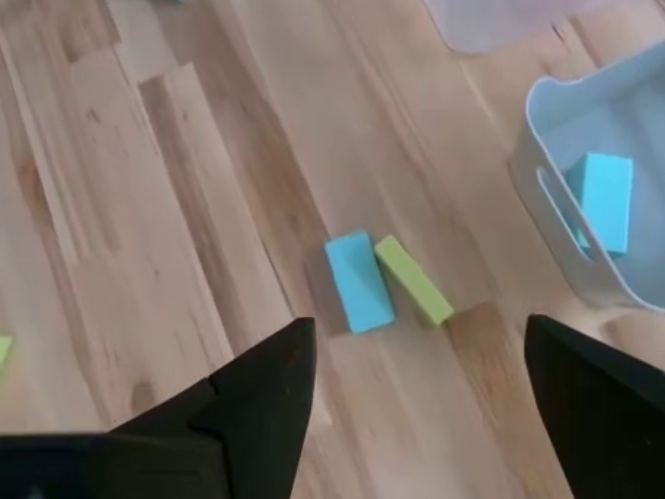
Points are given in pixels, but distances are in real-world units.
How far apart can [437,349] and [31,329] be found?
271 mm

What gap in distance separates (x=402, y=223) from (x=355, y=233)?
35mm

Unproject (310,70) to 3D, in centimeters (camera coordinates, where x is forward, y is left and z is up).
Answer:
(35.3, 1.5, 13.2)

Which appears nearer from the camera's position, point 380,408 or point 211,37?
point 380,408

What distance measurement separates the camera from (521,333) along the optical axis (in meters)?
0.291

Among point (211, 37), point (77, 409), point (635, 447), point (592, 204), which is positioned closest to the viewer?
point (635, 447)

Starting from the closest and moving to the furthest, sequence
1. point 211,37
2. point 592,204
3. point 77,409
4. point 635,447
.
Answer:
point 635,447
point 592,204
point 77,409
point 211,37

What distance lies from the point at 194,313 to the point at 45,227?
0.127m

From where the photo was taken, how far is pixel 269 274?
32.3 cm

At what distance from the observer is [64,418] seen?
319 mm

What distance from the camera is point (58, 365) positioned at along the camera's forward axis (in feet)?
1.074

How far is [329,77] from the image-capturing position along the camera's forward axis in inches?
13.76

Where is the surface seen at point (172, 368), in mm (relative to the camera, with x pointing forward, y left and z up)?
(317, 103, -78)

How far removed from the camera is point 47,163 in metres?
0.364

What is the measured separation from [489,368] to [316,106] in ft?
0.714

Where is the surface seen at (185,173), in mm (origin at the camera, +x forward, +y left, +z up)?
(347, 103, 54)

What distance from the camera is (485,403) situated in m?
0.286

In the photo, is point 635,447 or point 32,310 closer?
point 635,447

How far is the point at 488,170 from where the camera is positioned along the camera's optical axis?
1.042ft

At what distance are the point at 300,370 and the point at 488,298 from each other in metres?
0.234

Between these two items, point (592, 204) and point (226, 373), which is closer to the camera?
point (226, 373)

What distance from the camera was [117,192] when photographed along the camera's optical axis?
35.1 centimetres

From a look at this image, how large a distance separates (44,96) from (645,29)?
0.451m
